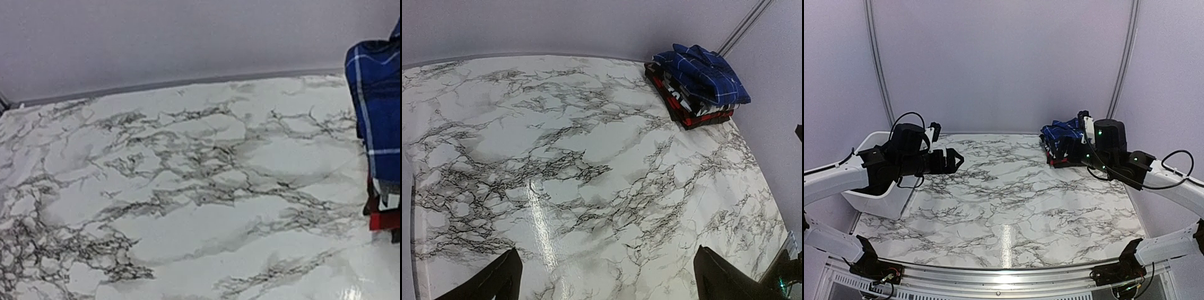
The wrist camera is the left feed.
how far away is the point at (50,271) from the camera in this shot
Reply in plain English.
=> The camera's distance to the point at (50,271) comes out to 47.1 centimeters.
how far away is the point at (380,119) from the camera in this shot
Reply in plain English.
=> The camera's distance to the point at (380,119) comes out to 25.4 centimeters.
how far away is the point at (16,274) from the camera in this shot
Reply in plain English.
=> The camera's distance to the point at (16,274) comes out to 49.0 centimeters.
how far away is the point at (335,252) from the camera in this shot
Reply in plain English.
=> The camera's distance to the point at (335,252) comes out to 35.7 centimeters.
